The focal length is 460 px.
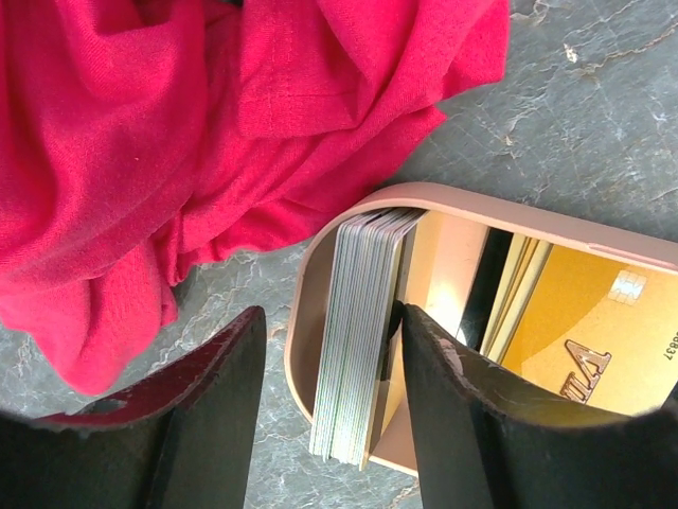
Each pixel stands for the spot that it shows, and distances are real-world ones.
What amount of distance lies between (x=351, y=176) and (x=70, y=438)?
13.2 centimetres

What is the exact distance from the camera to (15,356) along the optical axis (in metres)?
0.277

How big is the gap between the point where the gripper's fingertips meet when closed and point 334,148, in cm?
5.4

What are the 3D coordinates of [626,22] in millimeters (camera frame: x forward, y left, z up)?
(144, -91, 73)

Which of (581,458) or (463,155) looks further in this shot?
(463,155)

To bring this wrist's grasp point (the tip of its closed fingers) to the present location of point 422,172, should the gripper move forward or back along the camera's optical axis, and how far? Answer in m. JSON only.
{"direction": "forward", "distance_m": 0.027}

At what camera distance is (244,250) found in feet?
0.683

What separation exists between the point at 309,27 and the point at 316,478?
21.4 centimetres

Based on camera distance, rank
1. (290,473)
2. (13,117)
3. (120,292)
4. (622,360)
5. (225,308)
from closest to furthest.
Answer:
(13,117), (622,360), (120,292), (225,308), (290,473)

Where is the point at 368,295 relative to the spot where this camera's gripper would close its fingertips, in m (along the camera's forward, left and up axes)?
(-0.017, -0.011, 0.007)

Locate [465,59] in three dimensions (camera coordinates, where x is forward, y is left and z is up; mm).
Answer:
(144, -40, 61)

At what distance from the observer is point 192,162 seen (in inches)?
5.88

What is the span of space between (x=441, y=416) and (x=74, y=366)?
184 millimetres

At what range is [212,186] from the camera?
0.566 ft

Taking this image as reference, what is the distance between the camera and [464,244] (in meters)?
0.173

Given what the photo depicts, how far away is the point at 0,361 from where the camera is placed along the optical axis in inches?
11.10

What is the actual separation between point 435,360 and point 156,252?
12.9 centimetres

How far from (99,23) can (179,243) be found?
8.8 cm

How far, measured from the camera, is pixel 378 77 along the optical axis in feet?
0.440

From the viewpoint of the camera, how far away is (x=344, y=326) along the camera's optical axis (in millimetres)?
137

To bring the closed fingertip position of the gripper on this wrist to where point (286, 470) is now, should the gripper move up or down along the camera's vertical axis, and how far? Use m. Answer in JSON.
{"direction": "down", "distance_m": 0.097}

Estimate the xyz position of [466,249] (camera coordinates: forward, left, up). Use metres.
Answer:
(0.174, -0.048, 0.002)

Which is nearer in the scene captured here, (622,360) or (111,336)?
(622,360)

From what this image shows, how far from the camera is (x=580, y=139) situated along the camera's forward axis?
158 mm

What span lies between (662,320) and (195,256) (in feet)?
0.592

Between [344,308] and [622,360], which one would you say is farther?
[622,360]

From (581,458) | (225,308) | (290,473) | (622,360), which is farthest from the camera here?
(290,473)
